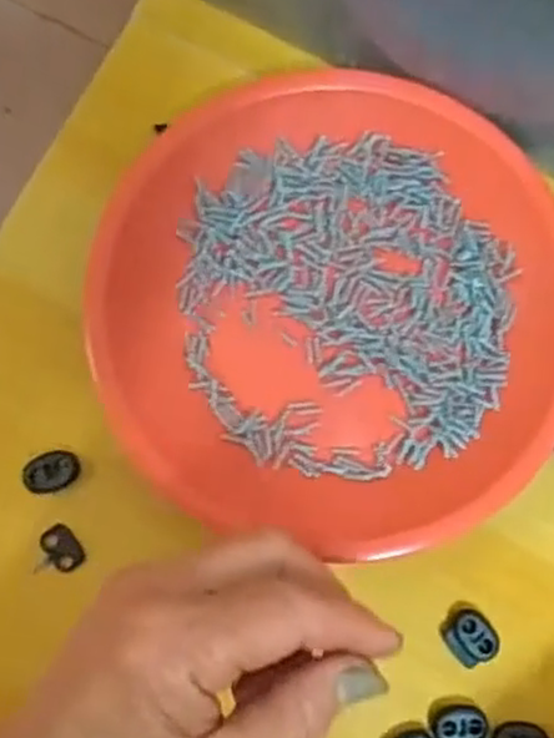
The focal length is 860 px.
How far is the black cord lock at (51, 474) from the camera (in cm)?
33.9
